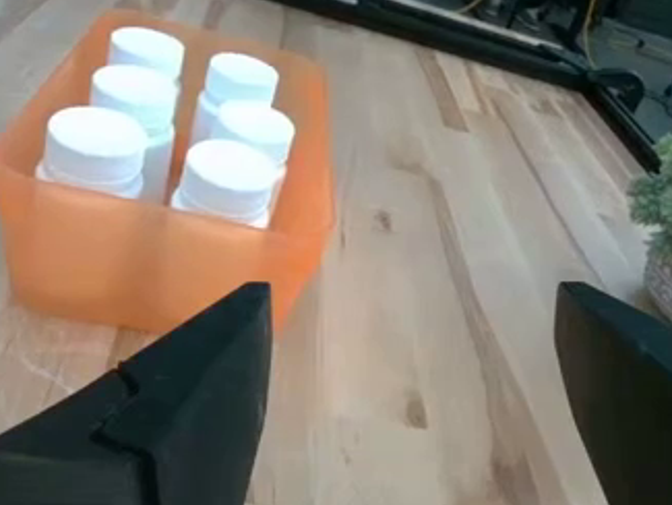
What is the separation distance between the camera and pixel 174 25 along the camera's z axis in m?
0.381

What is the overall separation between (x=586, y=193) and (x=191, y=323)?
0.498 meters

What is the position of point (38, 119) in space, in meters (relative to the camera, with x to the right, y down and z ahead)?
(-0.123, -0.055, 0.278)

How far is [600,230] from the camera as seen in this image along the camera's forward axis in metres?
0.490

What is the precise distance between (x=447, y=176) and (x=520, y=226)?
64 millimetres

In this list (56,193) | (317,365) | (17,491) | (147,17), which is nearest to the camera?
(17,491)

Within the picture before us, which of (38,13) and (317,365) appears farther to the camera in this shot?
(38,13)

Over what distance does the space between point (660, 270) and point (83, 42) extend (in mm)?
345

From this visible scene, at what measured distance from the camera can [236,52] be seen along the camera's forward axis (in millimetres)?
385

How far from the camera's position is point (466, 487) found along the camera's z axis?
272mm

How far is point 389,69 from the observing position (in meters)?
0.627

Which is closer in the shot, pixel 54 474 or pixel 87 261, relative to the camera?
pixel 54 474

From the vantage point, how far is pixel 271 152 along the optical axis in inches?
11.76

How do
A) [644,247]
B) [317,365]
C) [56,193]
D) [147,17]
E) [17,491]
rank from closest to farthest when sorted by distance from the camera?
[17,491]
[56,193]
[317,365]
[147,17]
[644,247]

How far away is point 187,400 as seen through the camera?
0.072 metres

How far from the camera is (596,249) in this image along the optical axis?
0.464m

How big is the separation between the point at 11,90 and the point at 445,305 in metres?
0.287

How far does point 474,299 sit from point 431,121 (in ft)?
0.764

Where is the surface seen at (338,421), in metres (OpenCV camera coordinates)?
(0.001, 0.068, 0.280)

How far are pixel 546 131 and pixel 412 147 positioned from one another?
184mm

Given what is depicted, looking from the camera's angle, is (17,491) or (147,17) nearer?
(17,491)

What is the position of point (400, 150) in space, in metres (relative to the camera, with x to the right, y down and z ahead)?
(0.049, -0.078, 0.501)

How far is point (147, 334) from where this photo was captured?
28.5 cm
